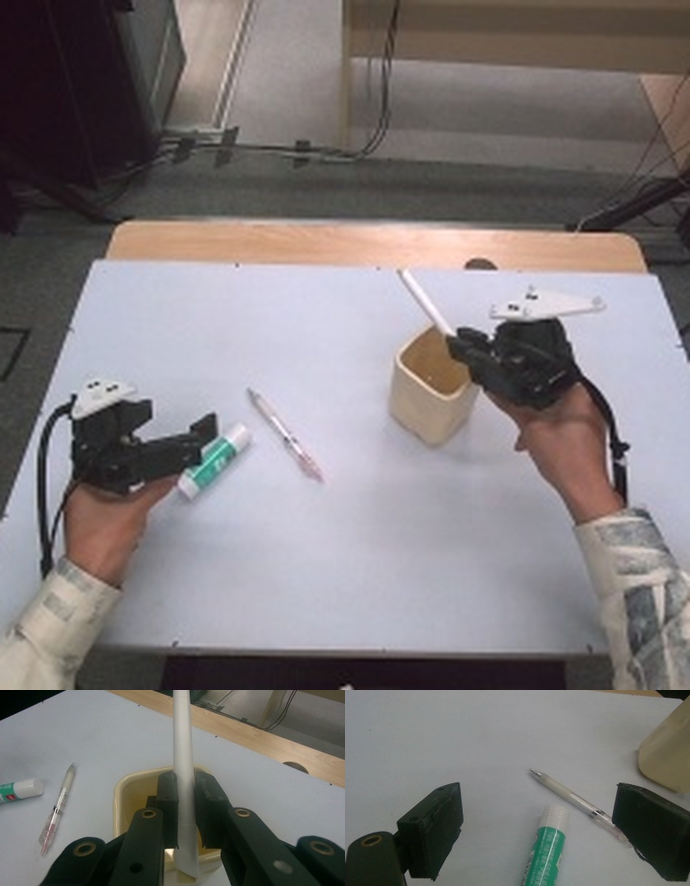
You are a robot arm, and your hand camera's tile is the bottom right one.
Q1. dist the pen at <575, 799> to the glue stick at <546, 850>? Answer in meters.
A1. 0.08 m

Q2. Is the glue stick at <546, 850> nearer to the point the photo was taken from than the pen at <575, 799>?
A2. yes

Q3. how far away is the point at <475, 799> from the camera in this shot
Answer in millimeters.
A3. 179 mm

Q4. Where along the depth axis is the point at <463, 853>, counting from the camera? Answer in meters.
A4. 0.15 m

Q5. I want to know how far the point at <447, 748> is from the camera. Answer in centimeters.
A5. 21 cm

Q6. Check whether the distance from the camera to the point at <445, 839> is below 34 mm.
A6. no

